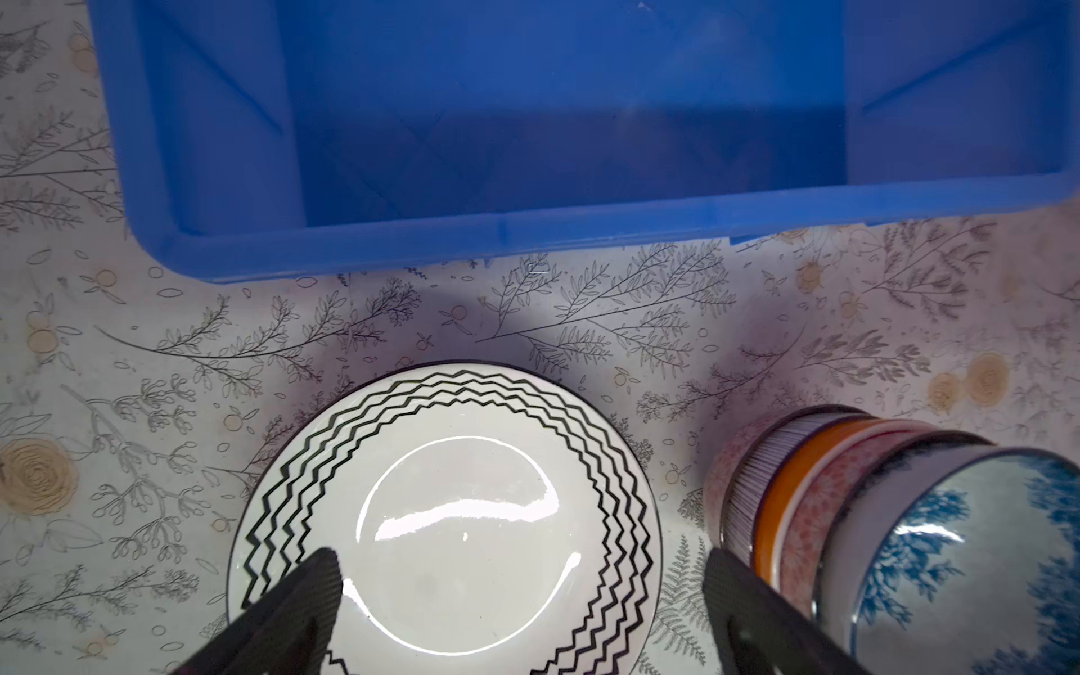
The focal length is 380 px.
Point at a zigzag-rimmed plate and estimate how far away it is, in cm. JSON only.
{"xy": [470, 488], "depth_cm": 21.4}
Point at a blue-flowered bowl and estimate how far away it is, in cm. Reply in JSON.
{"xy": [969, 598], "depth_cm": 17.7}
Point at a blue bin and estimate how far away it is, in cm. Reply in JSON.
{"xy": [332, 134], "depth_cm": 19.8}
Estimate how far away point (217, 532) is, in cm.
21.0
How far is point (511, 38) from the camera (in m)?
0.208
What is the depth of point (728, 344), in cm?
25.0
